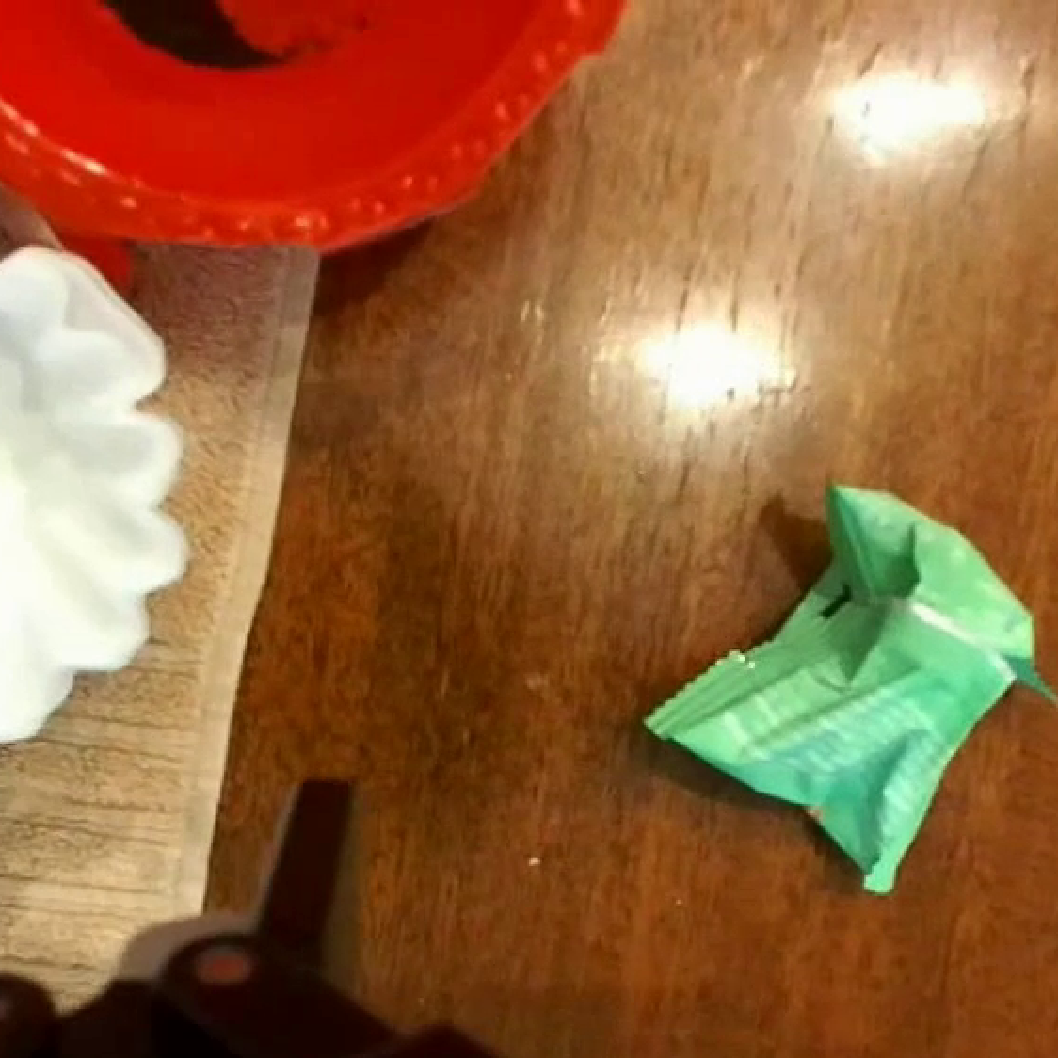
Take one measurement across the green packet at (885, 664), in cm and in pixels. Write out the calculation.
Physical span ≈ 6.7 cm
Endpoints: (778, 797), (976, 552)
Apparent span = sqrt((976 - 778)^2 + (797 - 552)^2) = 315 px
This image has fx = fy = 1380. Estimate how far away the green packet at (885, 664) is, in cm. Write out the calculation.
Depth = focal length * physical span / apparent span = 1380 * 6.7 / 315 = 29.4 cm
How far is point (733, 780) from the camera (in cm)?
33.3
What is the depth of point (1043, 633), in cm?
33.5
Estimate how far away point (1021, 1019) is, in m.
0.344
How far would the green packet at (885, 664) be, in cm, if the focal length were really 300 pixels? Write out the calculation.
Depth = focal length * physical span / apparent span = 300 * 6.7 / 315 = 6.4 cm
